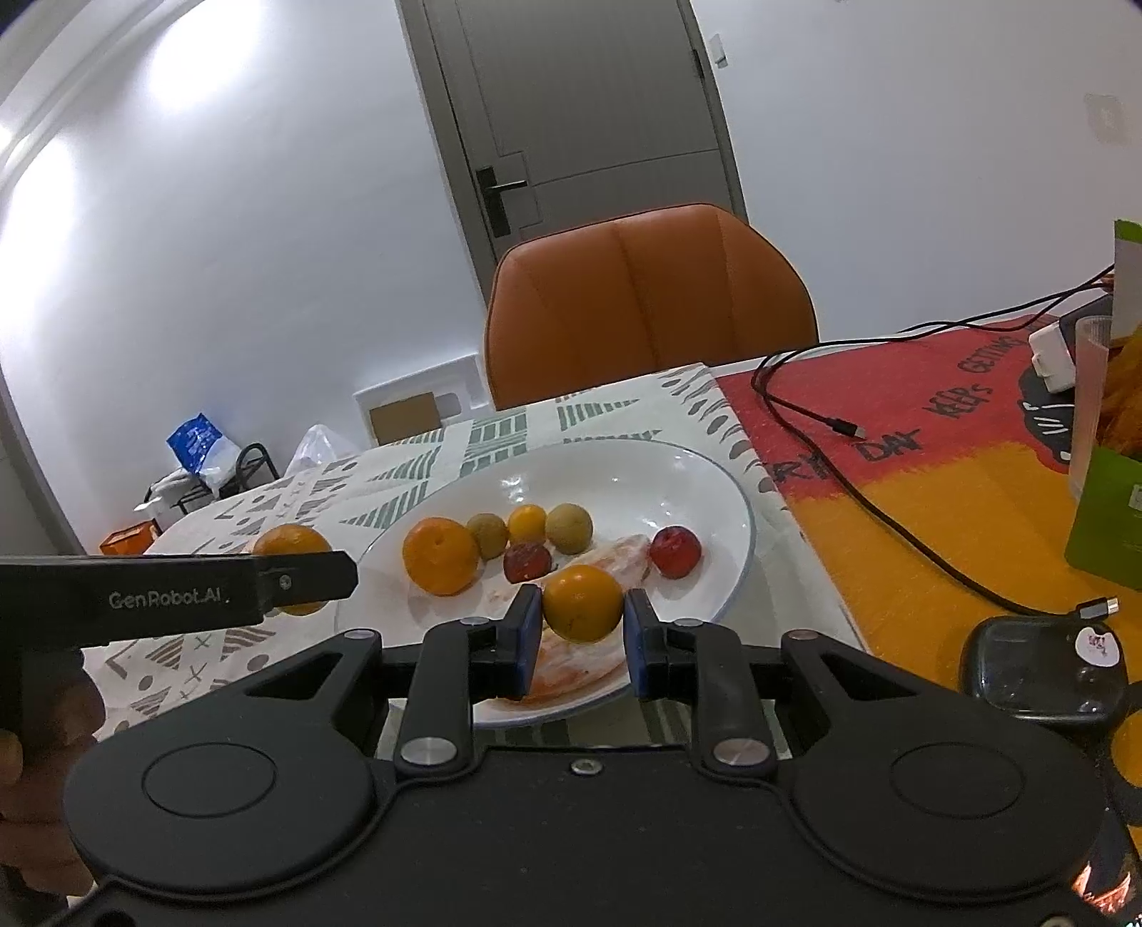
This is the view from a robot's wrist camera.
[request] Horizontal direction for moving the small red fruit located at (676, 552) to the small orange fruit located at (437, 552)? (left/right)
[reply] left
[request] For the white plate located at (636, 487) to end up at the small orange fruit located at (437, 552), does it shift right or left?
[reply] left
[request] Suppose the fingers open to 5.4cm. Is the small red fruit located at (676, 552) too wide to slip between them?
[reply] no
